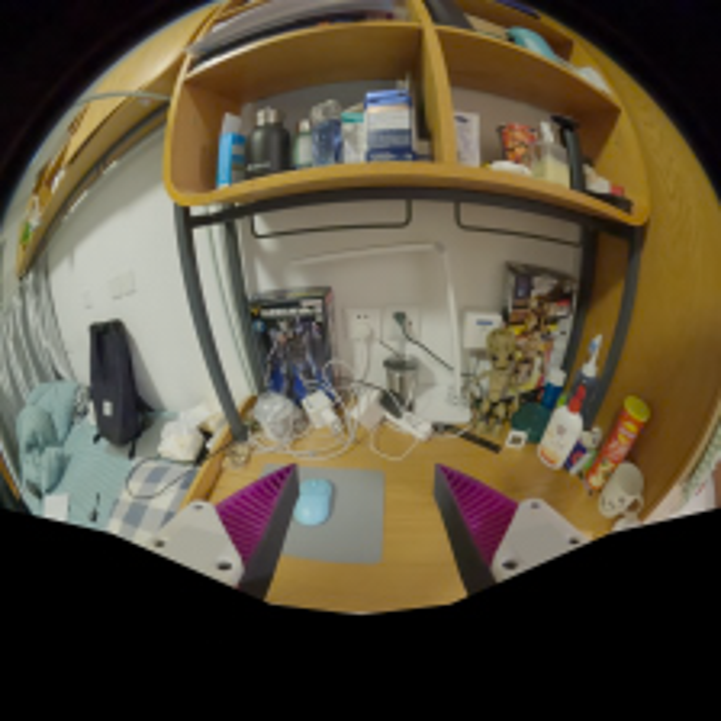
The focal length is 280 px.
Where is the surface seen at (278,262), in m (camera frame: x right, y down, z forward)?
(-0.200, -0.235, 0.634)

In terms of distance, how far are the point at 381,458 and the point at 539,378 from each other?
0.461 meters

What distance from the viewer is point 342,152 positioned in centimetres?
32.7

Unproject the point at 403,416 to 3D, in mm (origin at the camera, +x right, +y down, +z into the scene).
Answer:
(99, 132, 639)

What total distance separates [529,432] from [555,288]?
0.340 m

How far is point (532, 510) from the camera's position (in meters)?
0.087

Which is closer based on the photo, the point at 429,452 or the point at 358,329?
the point at 429,452

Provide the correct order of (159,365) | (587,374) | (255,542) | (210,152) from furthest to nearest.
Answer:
(159,365), (587,374), (210,152), (255,542)

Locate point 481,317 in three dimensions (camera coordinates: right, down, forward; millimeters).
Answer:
(274, -97, 599)

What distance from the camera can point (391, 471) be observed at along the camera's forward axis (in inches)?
21.63

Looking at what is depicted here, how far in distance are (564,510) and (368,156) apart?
0.694 m

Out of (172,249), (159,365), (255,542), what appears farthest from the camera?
(159,365)

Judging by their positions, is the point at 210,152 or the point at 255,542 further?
the point at 210,152

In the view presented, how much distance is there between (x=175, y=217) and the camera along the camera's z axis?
1.224 feet

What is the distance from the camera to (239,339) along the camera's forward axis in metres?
0.717

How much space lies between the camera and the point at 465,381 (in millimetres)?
715

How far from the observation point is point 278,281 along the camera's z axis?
2.163 feet

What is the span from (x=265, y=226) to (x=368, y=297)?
30.5 cm

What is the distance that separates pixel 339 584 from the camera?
33.8cm

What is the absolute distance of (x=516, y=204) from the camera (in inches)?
15.62

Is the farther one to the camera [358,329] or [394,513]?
[358,329]

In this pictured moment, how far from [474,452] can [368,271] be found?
0.474 metres

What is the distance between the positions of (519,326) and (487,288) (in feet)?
0.396
